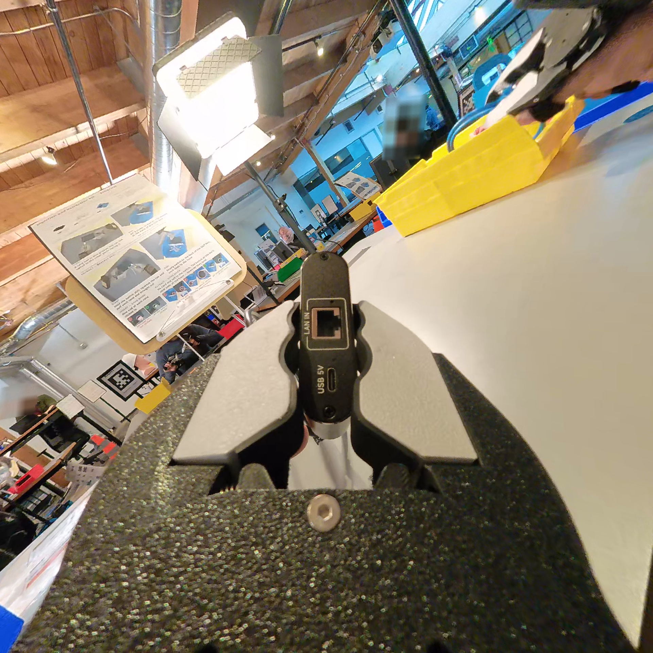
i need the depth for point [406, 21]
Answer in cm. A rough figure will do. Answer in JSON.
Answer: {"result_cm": 120}
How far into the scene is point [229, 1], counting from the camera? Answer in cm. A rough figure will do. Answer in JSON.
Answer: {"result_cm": 205}
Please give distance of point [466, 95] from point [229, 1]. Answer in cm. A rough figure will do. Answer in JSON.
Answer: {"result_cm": 195}
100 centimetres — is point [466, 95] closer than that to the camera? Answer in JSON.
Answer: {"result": false}
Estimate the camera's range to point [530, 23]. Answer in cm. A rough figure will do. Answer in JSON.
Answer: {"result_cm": 443}
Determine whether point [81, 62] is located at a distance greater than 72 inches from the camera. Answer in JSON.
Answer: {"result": true}
